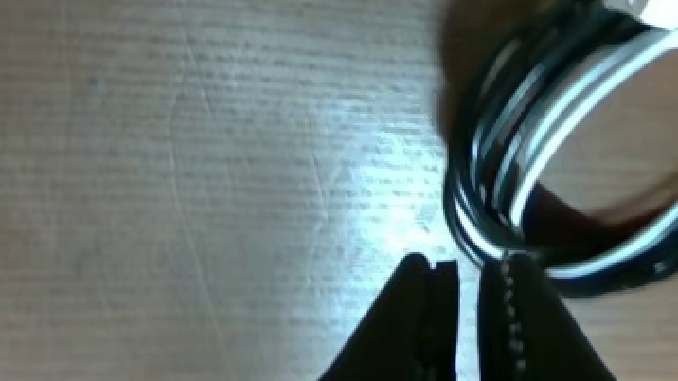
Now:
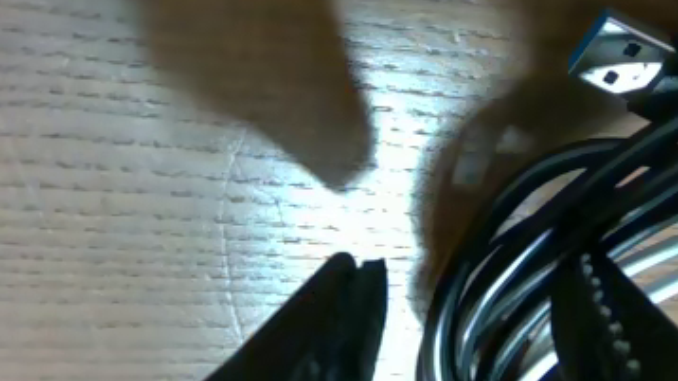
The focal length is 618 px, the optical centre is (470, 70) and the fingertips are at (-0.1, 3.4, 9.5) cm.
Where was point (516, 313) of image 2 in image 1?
[506, 138]
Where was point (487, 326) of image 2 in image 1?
[489, 150]
